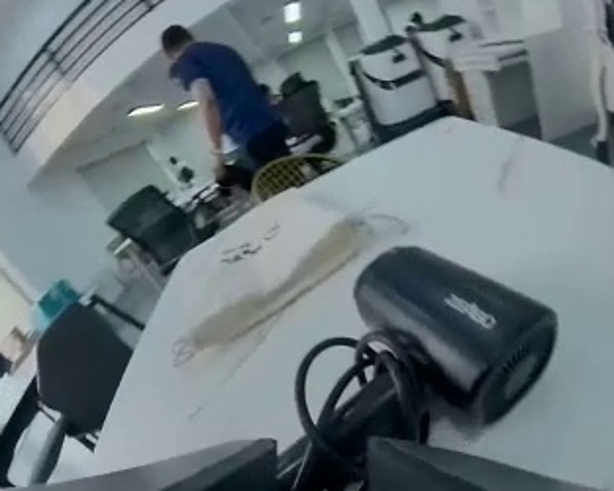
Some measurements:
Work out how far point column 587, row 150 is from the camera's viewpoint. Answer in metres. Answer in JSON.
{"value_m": 1.487}
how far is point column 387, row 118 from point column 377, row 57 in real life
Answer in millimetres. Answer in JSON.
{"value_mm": 644}
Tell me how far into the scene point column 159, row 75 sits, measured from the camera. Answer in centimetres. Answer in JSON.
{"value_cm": 420.4}
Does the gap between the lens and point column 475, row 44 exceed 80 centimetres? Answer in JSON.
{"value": true}
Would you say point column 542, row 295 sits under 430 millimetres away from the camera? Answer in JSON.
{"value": true}
